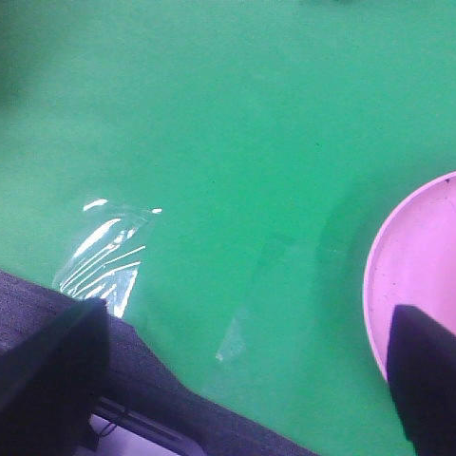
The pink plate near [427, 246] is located 0.253 m from the end effector's fingertips.
